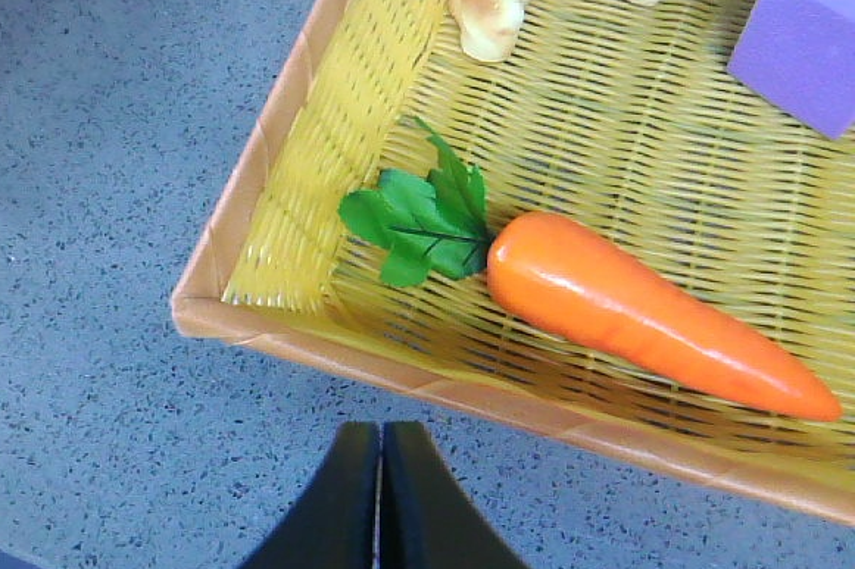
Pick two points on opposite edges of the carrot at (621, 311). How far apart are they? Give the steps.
Real size ≈ 13.4 cm
Opposite edges: (494, 240), (815, 420)
Size in the image = √((815 − 494)² + (420 − 240)²) = 368 px
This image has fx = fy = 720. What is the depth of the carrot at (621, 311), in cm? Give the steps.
Distance = focal length × real size / size in the image = 720 × 13.4 / 368 = 26.2 cm
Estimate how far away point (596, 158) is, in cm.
32.7
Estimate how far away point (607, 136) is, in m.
0.332
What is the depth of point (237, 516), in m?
0.275
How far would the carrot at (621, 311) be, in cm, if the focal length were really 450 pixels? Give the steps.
Distance = focal length × real size / size in the image = 450 × 13.4 / 368 = 16.4 cm
